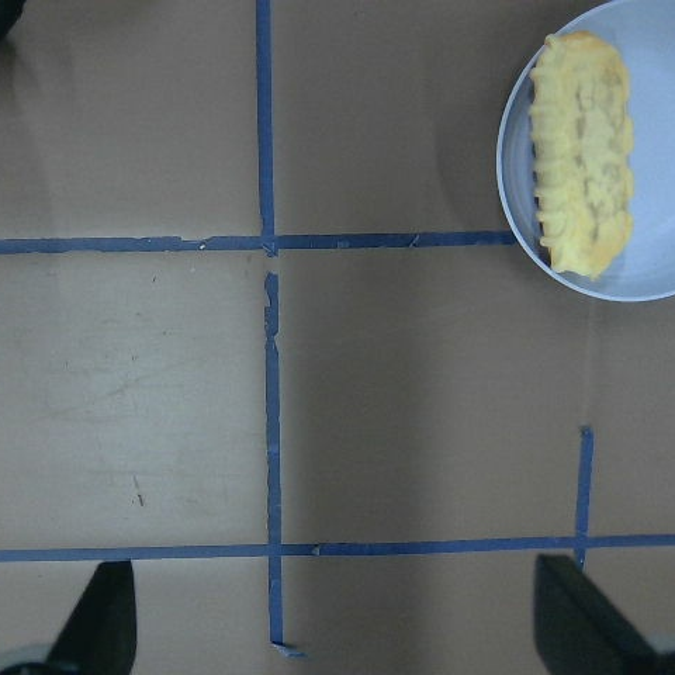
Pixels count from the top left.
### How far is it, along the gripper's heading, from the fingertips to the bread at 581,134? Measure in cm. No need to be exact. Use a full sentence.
Along the gripper's pointing direction, the bread at 581,134 lies ahead of the fingertips by 28 centimeters.

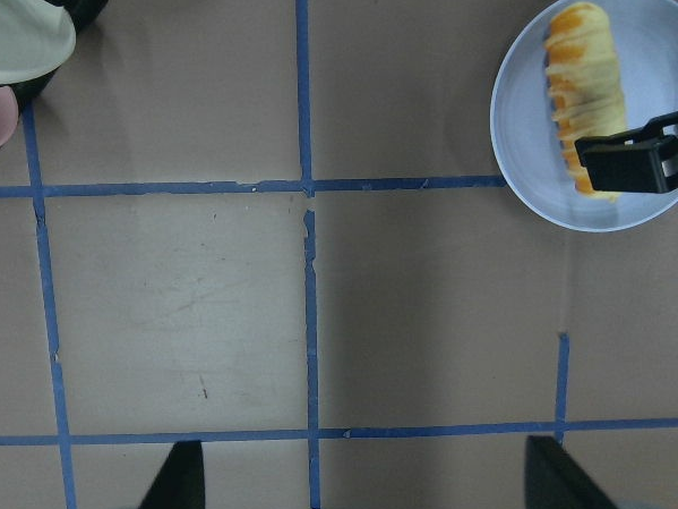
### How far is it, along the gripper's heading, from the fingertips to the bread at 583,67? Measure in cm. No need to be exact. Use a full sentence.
Along the gripper's pointing direction, the bread at 583,67 lies ahead of the fingertips by 29 centimeters.

